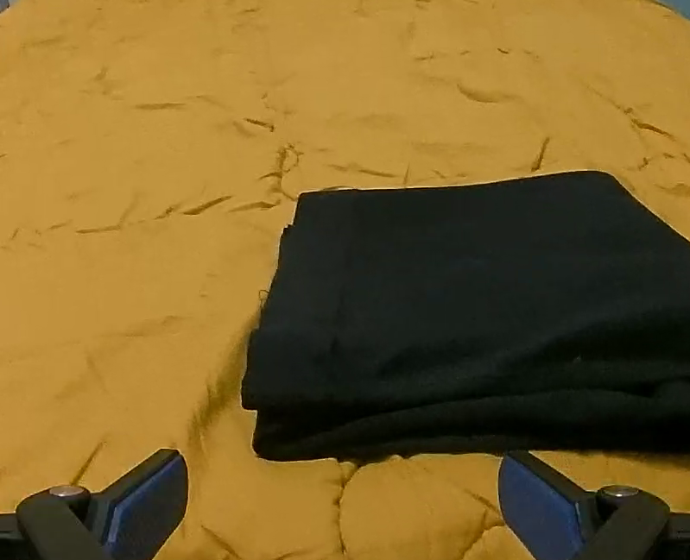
Operator: the depth at the point at (424, 74), in cm?
Robot: 70.0 cm
Operator: the depth at the point at (438, 314), in cm?
Robot: 28.2 cm
Operator: the depth at the point at (398, 334), in cm?
Robot: 26.8 cm
Operator: the depth at the point at (461, 373), in cm?
Robot: 24.6 cm
Operator: the depth at the point at (600, 104), in cm?
Robot: 59.0 cm
Operator: the depth at the point at (566, 43), in cm?
Robot: 78.0 cm
